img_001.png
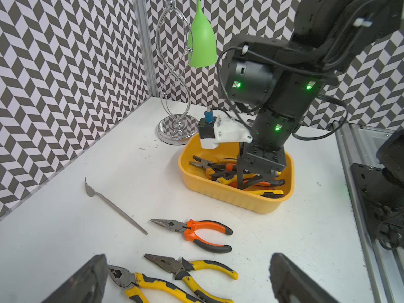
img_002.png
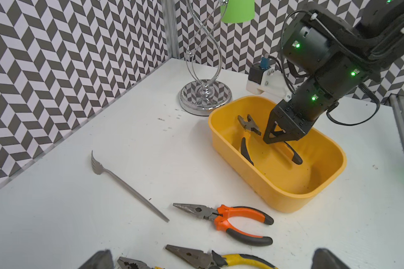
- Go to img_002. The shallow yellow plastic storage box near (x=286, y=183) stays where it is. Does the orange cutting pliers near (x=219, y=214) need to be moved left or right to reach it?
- right
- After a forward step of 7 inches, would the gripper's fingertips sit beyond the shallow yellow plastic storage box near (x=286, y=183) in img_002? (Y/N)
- N
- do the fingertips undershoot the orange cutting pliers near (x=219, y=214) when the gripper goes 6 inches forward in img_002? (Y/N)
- Y
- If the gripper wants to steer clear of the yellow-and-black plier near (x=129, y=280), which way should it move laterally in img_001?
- right
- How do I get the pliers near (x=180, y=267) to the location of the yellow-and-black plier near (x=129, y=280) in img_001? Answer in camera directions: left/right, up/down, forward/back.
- left 3 inches; down 1 inch; back 1 inch
